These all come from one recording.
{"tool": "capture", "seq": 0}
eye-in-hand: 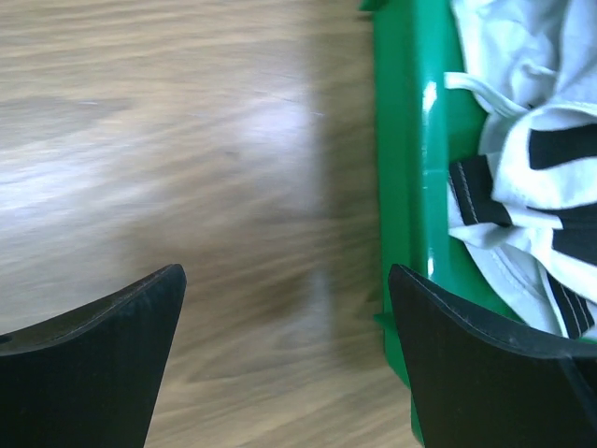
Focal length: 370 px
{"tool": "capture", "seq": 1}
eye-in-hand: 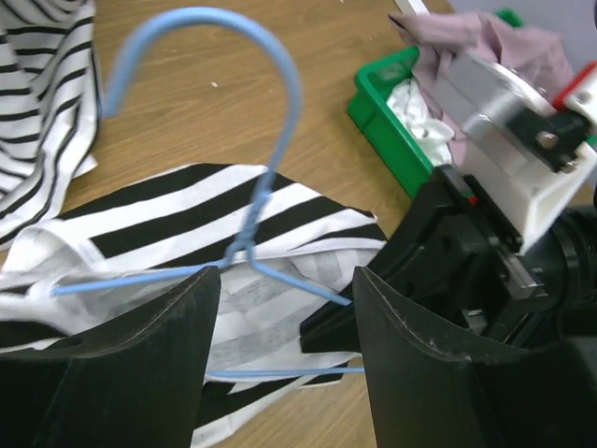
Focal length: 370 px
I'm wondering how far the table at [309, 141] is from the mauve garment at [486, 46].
290 mm

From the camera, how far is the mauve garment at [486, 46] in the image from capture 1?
494 mm

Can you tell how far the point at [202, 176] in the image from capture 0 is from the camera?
168 mm

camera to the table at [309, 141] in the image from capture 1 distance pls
429 mm

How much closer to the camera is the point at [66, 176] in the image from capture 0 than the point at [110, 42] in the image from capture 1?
231 mm

